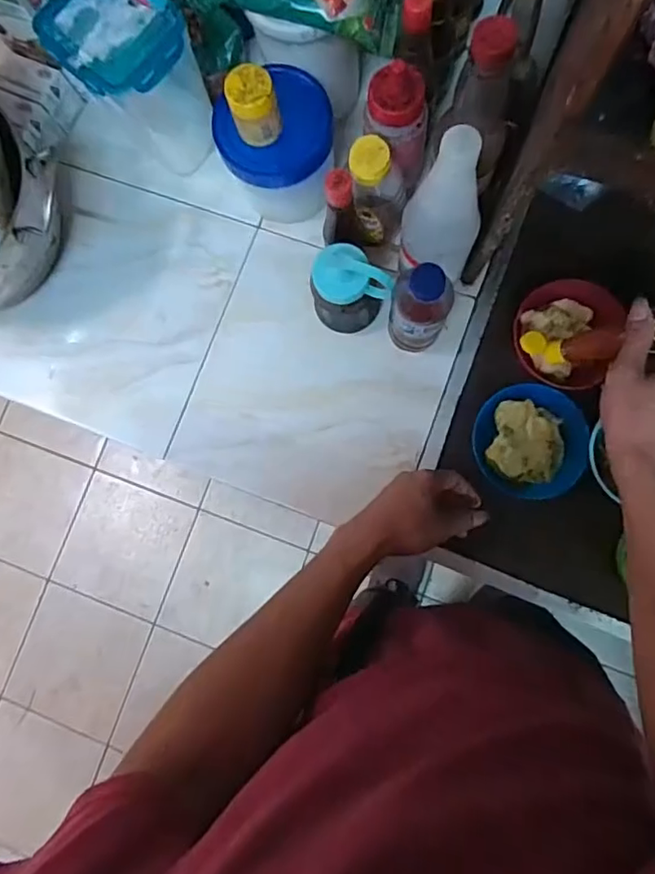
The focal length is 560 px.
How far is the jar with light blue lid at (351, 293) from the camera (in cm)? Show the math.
Opposite edges: (348, 243), (348, 333)
True span ≈ 9.7 cm
Apparent span = 333 − 243 = 90 px
Depth = focal length × true span / apparent span = 560 × 9.7 / 90 = 60.4 cm
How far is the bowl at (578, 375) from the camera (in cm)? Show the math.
Opposite edges: (512, 325), (624, 325)
True span ≈ 12.2 cm
Apparent span = 624 − 512 = 112 px
Depth = focal length × true span / apparent span = 560 × 12.2 / 112 = 61.0 cm
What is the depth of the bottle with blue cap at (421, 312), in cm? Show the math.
Opposite edges: (430, 262), (408, 351)
True span ≈ 9.3 cm
Apparent span = √((430 − 408)² + (351 − 262)²) = 92 px
Depth = focal length × true span / apparent span = 560 × 9.3 / 92 = 56.6 cm
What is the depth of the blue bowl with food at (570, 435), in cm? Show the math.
Opposite edges: (470, 440), (590, 440)
True span ≈ 12.9 cm
Apparent span = 590 − 470 = 120 px
Depth = focal length × true span / apparent span = 560 × 12.9 / 120 = 60.2 cm
